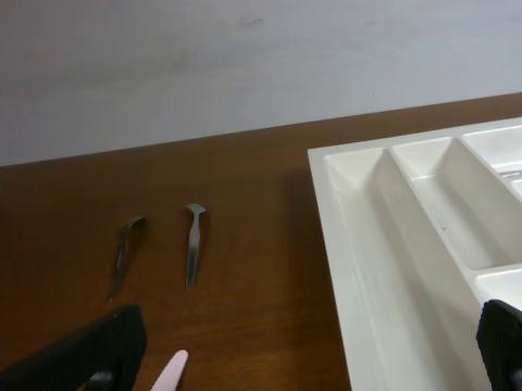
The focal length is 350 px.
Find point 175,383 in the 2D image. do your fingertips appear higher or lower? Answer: higher
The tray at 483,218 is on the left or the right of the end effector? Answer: right
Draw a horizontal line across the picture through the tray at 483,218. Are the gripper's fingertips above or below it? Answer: below
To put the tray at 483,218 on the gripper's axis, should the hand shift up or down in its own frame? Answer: down
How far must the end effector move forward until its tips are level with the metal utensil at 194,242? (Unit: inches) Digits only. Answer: 9.6
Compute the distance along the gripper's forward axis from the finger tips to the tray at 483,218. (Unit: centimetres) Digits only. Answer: 24.4
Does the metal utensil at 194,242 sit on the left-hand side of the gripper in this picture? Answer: yep
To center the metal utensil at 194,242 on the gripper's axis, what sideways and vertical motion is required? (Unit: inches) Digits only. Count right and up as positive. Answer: (-5.1, -5.4)
